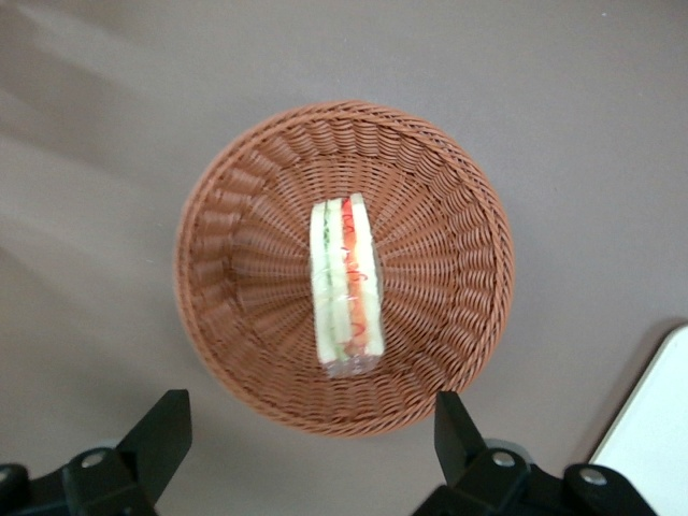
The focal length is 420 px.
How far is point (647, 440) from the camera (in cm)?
42.5
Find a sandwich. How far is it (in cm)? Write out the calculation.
Pixel: (346, 282)
Edge pixels: (338, 198), (352, 374)
Size in pixels = sqrt((352 - 338)^2 + (374 - 198)^2) = 177 px
Real size ≈ 14.1 cm
Distance from the camera = focal length * real size / size in pixels = 420 * 14.1 / 177 = 33.5 cm
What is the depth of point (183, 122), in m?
0.399
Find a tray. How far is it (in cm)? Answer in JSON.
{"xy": [654, 430], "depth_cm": 42.3}
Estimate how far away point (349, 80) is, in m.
0.389
